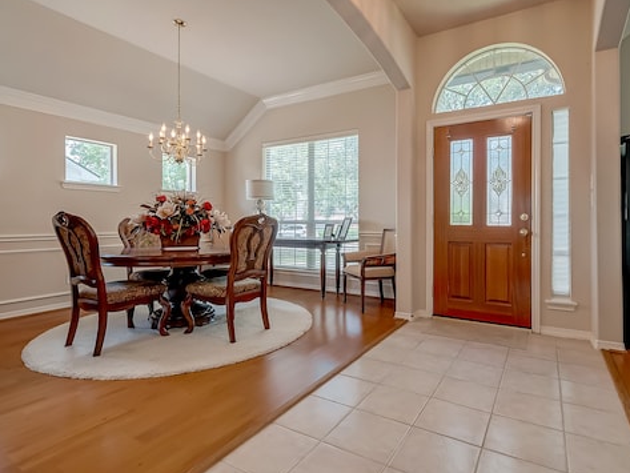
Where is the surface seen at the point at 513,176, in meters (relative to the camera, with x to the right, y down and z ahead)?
(1.91, -0.58, 3.23)

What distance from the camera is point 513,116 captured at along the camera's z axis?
3188 mm

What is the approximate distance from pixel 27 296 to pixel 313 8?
4359mm

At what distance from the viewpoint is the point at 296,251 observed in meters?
5.57

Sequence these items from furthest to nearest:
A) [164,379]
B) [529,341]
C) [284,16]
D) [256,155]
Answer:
1. [256,155]
2. [284,16]
3. [529,341]
4. [164,379]

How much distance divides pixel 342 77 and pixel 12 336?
180 inches

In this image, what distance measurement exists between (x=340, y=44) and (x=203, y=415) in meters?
3.90

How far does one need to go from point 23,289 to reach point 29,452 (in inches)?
122

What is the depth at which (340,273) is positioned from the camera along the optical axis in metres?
5.05

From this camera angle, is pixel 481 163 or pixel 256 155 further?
pixel 256 155

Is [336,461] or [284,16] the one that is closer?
[336,461]

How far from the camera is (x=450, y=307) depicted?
3.60 meters

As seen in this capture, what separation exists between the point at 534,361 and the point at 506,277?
3.17 ft

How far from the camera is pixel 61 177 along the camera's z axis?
4442 millimetres

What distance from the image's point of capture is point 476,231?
3417mm

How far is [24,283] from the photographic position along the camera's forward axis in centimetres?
418

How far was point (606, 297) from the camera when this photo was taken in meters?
2.72

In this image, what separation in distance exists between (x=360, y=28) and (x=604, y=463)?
3093 millimetres

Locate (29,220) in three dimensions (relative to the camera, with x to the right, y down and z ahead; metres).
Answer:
(-3.18, -0.19, 4.23)

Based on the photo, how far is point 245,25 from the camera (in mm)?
3687

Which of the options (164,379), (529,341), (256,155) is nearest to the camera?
(164,379)

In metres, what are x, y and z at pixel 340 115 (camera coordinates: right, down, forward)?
(0.38, -1.73, 4.98)
